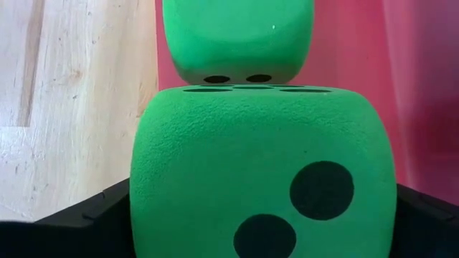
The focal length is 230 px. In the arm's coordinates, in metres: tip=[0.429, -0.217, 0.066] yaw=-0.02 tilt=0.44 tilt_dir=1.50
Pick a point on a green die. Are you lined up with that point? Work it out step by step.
Green die: pixel (262, 172)
Where the gripper would land: (252, 171)
Gap right in the picture ≈ -0.002 m
Gap up in the picture ≈ 0.004 m
Picture right, in the arm's axes = (cos(yaw), sin(yaw)) = (cos(-0.02), sin(-0.02)) = (1.000, -0.020)
Picture up, in the arm's axes = (-sin(yaw), cos(yaw)) = (0.020, 1.000)
Move = gap right · picture right + gap up · picture up = -0.002 · (1.000, -0.020) + 0.004 · (0.020, 1.000) = (-0.002, 0.004) m
New position = tip + move = (0.429, -0.217) + (-0.002, 0.004) = (0.427, -0.213) m
Distance to move = √((-0.002)² + 0.004²) = 0.004 m
Lined up (within 0.02 m)? 0.004 < 0.02, so yes
